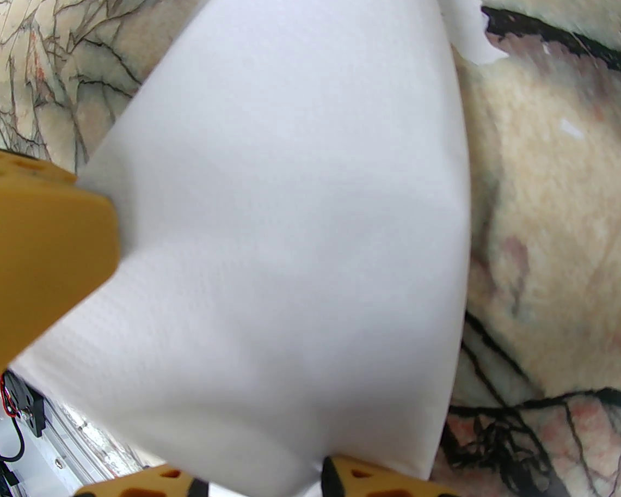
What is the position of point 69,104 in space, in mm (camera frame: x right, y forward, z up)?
(-112, 135, 71)

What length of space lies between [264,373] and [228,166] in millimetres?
42

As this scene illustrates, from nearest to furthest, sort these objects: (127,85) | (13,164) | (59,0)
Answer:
1. (13,164)
2. (127,85)
3. (59,0)

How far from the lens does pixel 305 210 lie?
68 millimetres

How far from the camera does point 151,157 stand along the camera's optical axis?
0.203ft

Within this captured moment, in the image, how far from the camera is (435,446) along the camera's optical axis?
0.081 metres

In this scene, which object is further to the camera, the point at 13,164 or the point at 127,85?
the point at 127,85

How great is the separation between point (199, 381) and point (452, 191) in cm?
6.3

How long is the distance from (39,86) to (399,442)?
0.241m

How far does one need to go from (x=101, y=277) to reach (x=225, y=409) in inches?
1.46

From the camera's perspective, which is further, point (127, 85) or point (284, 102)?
point (127, 85)

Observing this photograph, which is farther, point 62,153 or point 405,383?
point 62,153

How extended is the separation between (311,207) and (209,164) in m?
0.020

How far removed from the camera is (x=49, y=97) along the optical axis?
0.145 meters

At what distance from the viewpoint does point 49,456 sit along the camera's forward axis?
21.8 cm

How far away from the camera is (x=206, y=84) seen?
0.061m

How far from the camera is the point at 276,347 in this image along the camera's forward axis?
72 millimetres

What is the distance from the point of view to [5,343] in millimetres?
40

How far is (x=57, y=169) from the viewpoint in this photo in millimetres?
70

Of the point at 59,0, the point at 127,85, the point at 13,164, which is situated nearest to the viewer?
the point at 13,164

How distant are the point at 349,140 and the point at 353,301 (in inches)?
1.22

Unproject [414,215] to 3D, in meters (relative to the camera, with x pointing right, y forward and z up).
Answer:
(0.020, 0.068, 0.006)

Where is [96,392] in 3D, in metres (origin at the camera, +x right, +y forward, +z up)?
(-0.046, 0.064, -0.031)
